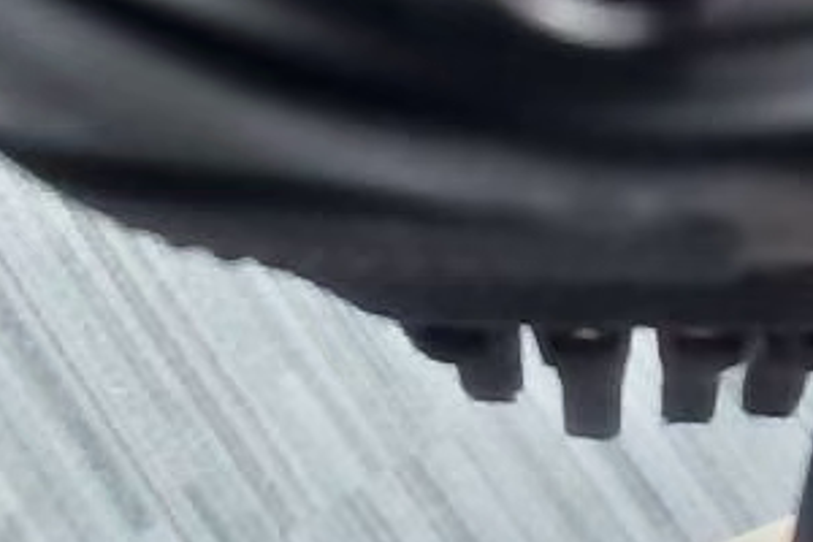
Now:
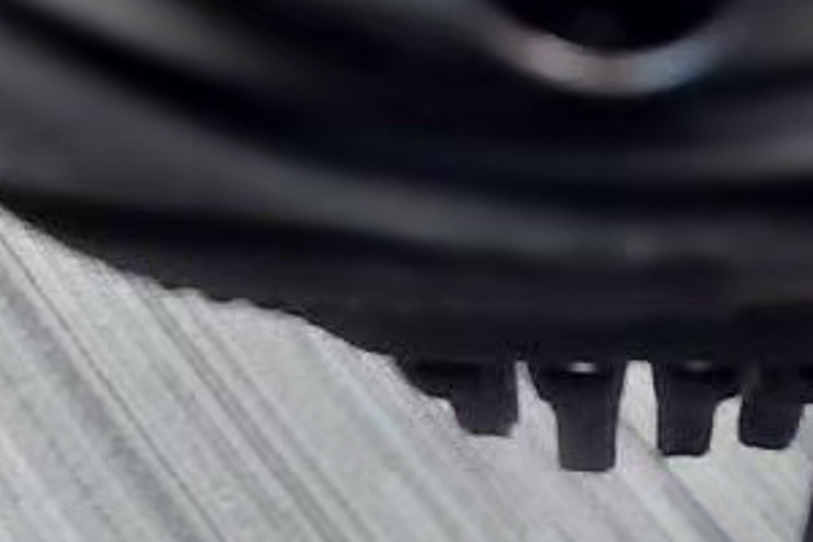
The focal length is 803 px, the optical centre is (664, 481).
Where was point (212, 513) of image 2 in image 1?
[101, 398]
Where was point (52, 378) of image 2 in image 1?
out of view
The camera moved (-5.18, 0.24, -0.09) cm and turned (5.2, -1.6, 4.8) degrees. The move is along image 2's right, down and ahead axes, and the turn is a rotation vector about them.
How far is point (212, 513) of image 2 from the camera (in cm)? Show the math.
In image 1: (101, 398)
Lens distortion: small
Corrected for the turn = (101, 398) rotated by (-5.2, 1.6, -4.8) degrees = (133, 517)
Parallax in x = 133 - 212 = -79 px
Pixels from centre = 133 - 664 = -531 px
Depth = (focal length · move right - pixels from centre · move ahead) / parallax = (803 · (-5.18) - (-531) · (-0.09)) / (-79) = (-4159.54 - 47.79) / (-79) = -4207.33 / (-79) = 53.3 cm
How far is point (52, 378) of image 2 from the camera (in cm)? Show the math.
In image 1: out of view, so can't triangulate
Depth by eye ≈ 54.1 cm
